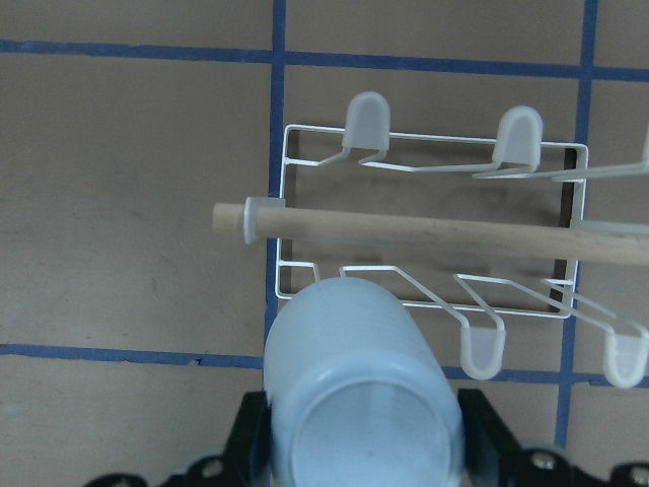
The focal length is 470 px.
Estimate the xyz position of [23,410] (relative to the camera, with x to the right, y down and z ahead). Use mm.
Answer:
(-248, 137, 384)

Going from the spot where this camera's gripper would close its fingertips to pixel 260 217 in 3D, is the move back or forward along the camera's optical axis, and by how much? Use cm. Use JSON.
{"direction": "forward", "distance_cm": 3.6}

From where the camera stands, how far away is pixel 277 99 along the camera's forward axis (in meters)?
0.36

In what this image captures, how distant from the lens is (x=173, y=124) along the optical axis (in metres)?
0.36

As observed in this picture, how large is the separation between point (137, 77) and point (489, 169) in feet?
0.92

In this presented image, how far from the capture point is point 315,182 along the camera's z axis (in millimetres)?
366

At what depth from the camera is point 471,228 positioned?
196mm

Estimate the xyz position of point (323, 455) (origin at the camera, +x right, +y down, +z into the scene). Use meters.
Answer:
(-0.001, 0.064, 0.142)

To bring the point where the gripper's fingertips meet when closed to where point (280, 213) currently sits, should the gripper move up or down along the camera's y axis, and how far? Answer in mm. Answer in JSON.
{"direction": "up", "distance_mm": 70}

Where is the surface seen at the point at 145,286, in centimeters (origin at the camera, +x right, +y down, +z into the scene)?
(-14.4, 3.4, 37.5)

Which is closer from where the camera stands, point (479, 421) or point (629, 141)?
point (479, 421)

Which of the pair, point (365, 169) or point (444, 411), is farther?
point (365, 169)

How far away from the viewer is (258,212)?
0.20 m

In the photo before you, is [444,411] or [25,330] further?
[25,330]

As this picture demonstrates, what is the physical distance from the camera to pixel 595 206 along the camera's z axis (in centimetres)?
36.7

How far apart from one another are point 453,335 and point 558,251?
0.19m

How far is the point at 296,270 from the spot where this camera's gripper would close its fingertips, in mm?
217

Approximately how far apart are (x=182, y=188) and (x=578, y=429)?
372 millimetres

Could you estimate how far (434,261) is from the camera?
37.1 cm

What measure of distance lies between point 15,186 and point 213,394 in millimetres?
227

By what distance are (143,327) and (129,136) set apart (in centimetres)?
15.1

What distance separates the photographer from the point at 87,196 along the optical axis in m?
0.37

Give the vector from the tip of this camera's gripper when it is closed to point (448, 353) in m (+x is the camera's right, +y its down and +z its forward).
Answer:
(0.086, 0.030, 0.218)

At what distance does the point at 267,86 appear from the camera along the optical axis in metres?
0.36

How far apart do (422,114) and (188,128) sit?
7.12 inches
